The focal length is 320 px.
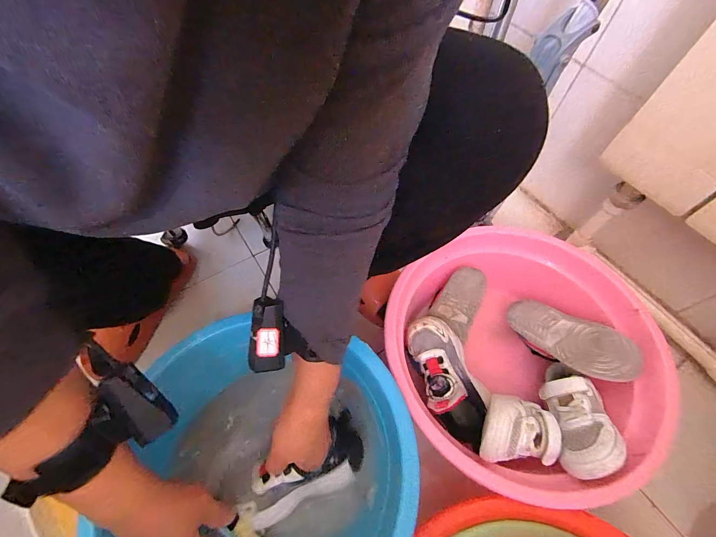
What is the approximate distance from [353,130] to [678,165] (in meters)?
0.466

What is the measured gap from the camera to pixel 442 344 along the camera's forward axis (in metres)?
0.470

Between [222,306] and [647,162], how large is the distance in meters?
0.722

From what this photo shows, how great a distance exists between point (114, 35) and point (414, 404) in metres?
0.396

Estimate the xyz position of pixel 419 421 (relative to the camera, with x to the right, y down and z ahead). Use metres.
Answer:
(0.072, 0.179, 0.381)

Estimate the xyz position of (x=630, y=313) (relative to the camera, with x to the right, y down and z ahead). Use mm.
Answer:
(385, 64, 458)

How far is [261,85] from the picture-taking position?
0.157 meters

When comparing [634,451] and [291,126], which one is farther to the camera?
[634,451]

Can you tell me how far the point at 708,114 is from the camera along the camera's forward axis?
1.223 feet

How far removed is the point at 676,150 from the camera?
40.6 cm

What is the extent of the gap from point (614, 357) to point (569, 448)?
14.2cm

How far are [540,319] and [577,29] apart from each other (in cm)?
38.5

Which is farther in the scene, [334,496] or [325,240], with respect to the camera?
[334,496]

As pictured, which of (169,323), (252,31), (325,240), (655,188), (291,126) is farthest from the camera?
(169,323)

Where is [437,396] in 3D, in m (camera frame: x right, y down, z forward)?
(0.104, 0.167, 0.423)

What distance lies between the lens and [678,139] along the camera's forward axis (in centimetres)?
40.3

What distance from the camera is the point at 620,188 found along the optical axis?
49.9cm

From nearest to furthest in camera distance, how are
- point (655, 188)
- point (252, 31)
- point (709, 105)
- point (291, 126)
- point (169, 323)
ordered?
point (252, 31), point (291, 126), point (709, 105), point (655, 188), point (169, 323)

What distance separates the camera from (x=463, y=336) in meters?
0.504

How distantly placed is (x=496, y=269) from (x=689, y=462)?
1.295ft

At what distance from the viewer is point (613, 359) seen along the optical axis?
1.439 feet

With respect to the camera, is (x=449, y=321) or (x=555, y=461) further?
(x=449, y=321)
